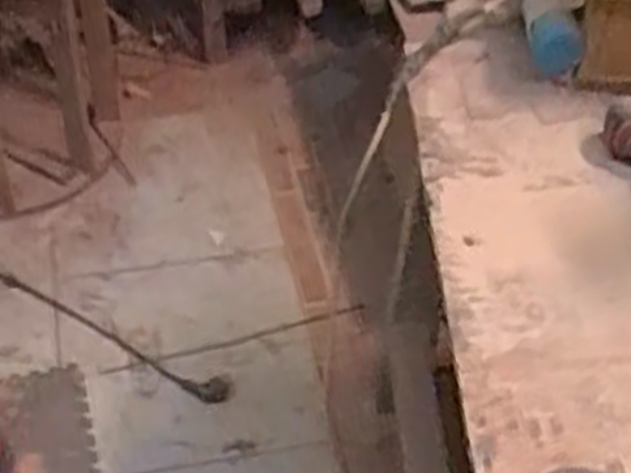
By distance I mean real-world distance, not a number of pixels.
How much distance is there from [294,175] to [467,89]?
3.052ft

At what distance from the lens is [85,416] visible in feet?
5.046

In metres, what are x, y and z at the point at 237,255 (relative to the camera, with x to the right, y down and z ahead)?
(-0.134, 0.032, 1.763)

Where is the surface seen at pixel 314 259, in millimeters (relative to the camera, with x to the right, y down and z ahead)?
(-3, 37, 1711)

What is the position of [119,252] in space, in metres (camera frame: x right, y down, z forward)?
(-0.327, 0.027, 1.722)

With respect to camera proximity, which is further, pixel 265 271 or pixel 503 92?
pixel 265 271

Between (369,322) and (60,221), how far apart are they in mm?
563

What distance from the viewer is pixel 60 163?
1882 millimetres

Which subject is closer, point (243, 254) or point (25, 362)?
point (25, 362)

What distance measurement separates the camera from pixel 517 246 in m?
0.853

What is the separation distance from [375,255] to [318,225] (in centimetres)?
15.1

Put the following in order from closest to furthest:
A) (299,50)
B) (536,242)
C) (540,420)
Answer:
(540,420)
(536,242)
(299,50)

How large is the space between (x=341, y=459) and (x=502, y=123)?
68.5 cm

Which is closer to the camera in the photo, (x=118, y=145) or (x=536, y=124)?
(x=536, y=124)

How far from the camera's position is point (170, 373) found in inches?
62.48

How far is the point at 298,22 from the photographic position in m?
2.108

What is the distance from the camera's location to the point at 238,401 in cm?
155.4

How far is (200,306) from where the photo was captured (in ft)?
5.550

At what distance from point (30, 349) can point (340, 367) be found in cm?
48.0

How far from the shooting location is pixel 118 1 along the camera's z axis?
6.422 ft

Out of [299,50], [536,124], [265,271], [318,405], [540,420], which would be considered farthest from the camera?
[299,50]

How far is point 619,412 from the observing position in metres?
0.753

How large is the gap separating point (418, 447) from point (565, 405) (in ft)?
2.312
